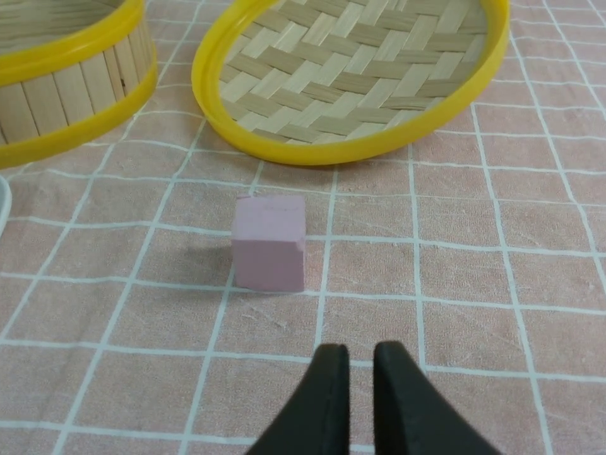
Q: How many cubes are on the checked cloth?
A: Just one.
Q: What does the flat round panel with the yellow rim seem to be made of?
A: Its center seems to be woven from strips of bamboo or a similar plant material.
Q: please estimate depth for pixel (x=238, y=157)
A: About 372 mm
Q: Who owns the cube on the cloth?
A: The photo can't show who owns the cube.
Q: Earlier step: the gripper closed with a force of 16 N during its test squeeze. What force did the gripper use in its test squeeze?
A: 16 N
